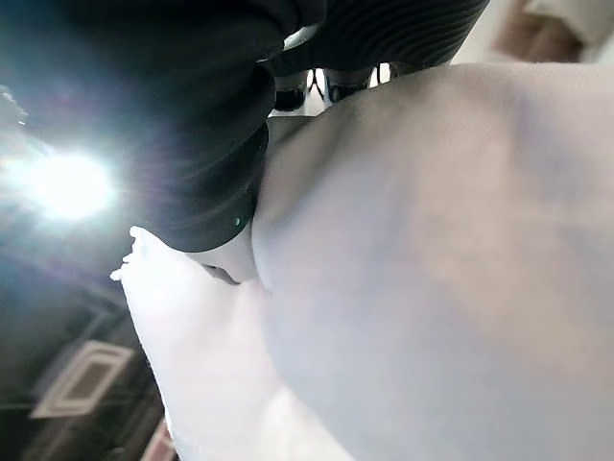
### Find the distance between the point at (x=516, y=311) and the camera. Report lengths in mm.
81 mm

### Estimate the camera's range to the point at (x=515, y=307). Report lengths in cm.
8.1 cm

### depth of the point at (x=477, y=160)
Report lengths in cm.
8.5 cm

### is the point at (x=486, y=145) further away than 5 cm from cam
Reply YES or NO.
YES

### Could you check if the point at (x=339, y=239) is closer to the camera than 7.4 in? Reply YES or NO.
YES

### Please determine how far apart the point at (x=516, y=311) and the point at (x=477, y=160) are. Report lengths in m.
0.042 m

